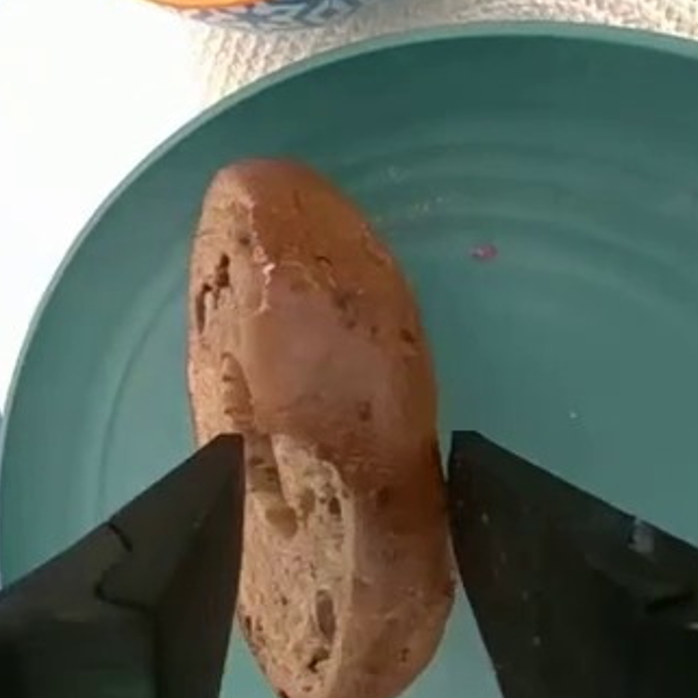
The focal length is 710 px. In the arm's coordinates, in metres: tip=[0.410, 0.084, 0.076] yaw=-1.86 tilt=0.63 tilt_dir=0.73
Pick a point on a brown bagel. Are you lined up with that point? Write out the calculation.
Brown bagel: pixel (316, 399)
Where the gripper would land if lowered vertically: (345, 456)
Gap right in the image ~ 0.002 m
Gap up in the image ~ 0.011 m
Image right, in the arm's axes = (cos(yaw), sin(yaw)) = (cos(-1.86), sin(-1.86)) = (-0.285, -0.958)
Image up, in the arm's axes = (-sin(yaw), cos(yaw)) = (0.958, -0.285)
Move = gap right * image right + gap up * image up = 0.002 * (-0.285, -0.958) + 0.011 * (0.958, -0.285) = (0.010, -0.005) m
Target = tip + move = (0.410, 0.084) + (0.010, -0.005) = (0.420, 0.079) m
Distance to move = sqrt(0.010**2 + (-0.005)**2) = 0.011 m
Lined up (within 0.02 m)? 0.011 < 0.02, so yes
